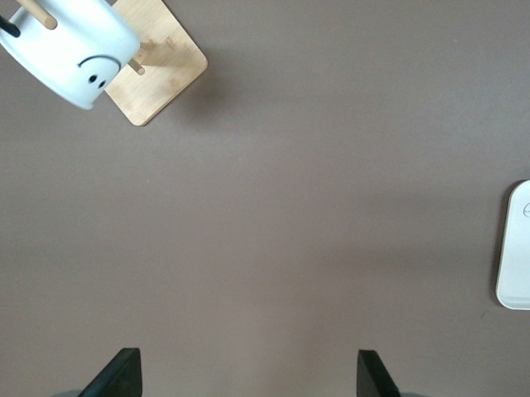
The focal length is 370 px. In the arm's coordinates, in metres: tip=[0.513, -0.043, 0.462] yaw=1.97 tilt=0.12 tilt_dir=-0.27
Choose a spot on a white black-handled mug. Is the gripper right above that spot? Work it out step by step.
White black-handled mug: pixel (77, 57)
Spot straight below the gripper: (287, 216)
Offset right in the picture ~ -0.165 m
Offset up in the picture ~ 0.183 m
Picture right, in the arm's axes = (cos(yaw), sin(yaw)) = (cos(1.97), sin(1.97)) = (-0.389, 0.921)
Picture up, in the arm's axes = (-sin(yaw), cos(yaw)) = (-0.921, -0.389)
Move = offset right * picture right + offset up * picture up = -0.165 * (-0.389, 0.921) + 0.183 * (-0.921, -0.389) = (-0.104, -0.223) m
Target = tip + move = (0.513, -0.043) + (-0.104, -0.223) = (0.409, -0.266) m
Distance to move = sqrt((-0.104)**2 + (-0.223)**2) = 0.246 m
Lined up (within 0.02 m)? 0.246 >= 0.02, so no
